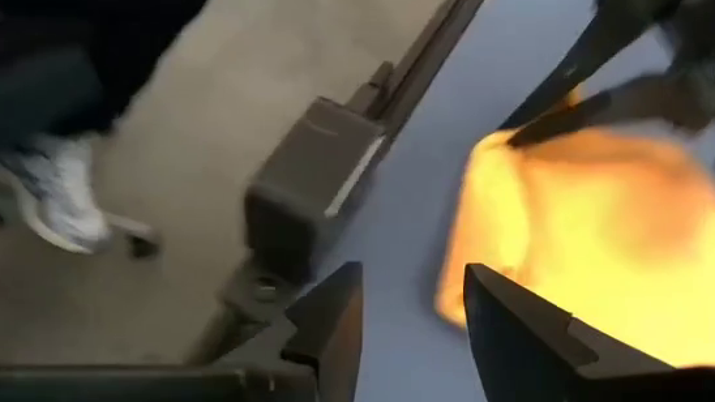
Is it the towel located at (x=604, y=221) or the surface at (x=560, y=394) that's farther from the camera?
The towel located at (x=604, y=221) is the farther one.

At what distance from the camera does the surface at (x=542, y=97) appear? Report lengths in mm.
188 millimeters, roughly.

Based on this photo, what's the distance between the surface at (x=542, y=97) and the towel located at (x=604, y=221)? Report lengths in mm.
~68 millimeters

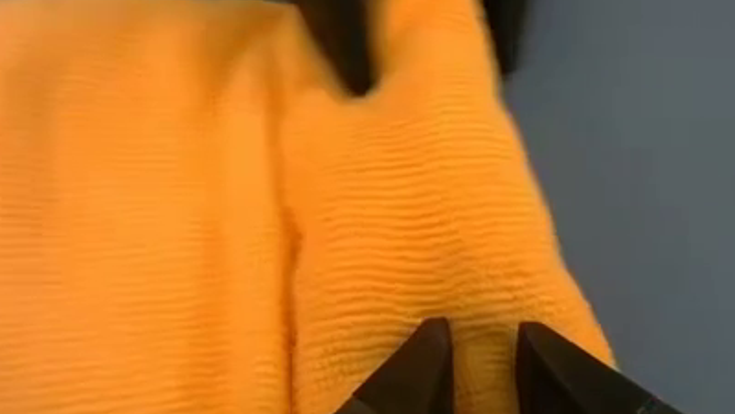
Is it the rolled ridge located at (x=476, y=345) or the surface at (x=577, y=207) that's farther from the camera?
The surface at (x=577, y=207) is the farther one.

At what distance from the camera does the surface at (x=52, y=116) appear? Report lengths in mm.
146 millimeters, roughly.

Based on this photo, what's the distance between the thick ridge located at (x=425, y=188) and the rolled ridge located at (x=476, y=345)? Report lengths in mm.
~33 millimeters

